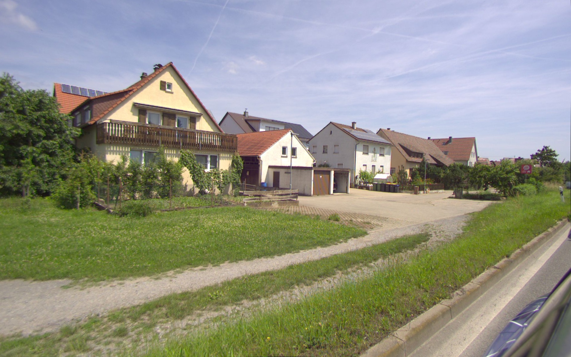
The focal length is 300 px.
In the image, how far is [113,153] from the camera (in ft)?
57.3

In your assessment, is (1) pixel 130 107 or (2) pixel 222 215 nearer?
(2) pixel 222 215

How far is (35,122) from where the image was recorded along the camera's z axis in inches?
681

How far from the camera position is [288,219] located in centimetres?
1106

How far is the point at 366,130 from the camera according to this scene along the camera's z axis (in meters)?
48.9

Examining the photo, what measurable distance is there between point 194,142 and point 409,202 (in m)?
17.0

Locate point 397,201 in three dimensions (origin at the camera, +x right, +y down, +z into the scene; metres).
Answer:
(9.22, 2.01, 23.49)

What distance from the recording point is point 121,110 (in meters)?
19.5

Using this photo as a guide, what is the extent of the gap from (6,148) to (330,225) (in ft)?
58.7

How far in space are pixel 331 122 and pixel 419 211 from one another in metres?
29.6

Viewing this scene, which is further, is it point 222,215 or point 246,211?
point 246,211

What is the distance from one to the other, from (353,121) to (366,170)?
8.19m

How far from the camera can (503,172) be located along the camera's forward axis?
2710 centimetres

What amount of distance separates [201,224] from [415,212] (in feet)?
37.4

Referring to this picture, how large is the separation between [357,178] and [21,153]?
35703 millimetres

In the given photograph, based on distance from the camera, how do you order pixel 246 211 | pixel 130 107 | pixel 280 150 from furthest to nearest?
pixel 280 150
pixel 130 107
pixel 246 211

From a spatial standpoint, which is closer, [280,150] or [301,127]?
[280,150]

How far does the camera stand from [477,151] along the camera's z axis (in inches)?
3105

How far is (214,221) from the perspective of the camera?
10.2 m

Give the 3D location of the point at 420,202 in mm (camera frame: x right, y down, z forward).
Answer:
(10560, 2025, 22423)

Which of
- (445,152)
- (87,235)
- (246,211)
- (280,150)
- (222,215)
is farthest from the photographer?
(445,152)

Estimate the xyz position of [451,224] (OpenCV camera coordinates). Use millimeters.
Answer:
(6829, 1918, 11906)

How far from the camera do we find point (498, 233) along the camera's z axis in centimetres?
671
